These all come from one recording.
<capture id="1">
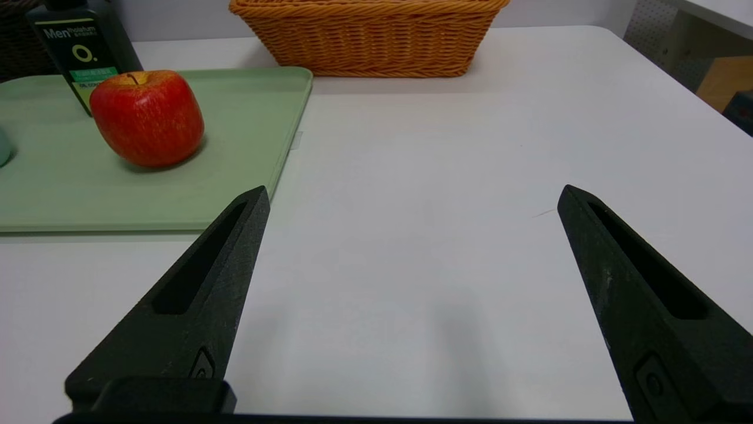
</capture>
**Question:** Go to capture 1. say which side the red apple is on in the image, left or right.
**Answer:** left

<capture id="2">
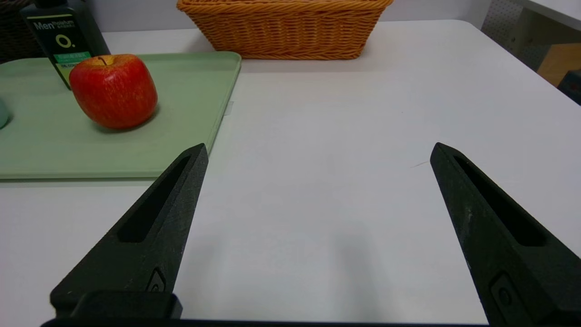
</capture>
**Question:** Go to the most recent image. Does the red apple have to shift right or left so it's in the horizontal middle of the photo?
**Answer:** right

